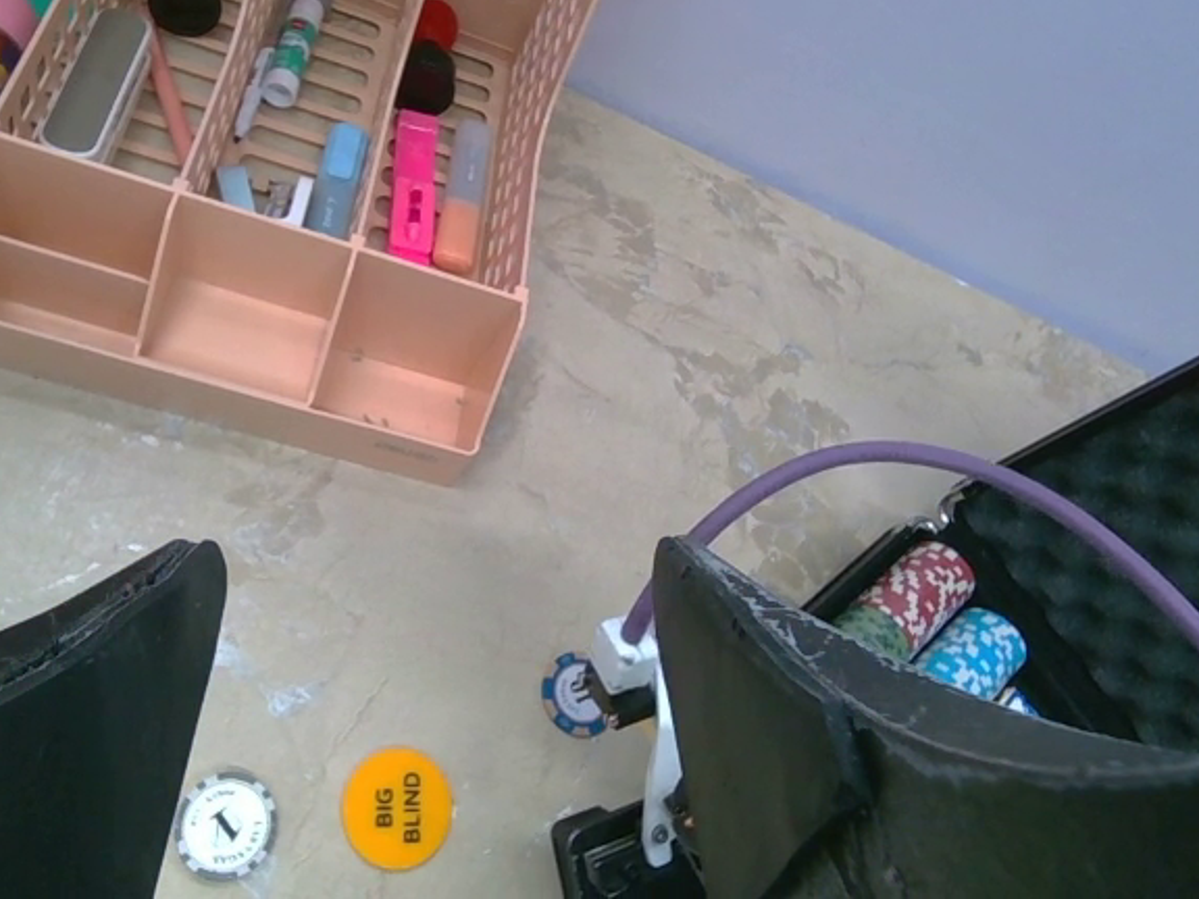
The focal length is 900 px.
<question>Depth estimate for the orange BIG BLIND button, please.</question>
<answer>38.5 centimetres</answer>
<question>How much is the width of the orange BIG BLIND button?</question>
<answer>4.8 centimetres</answer>
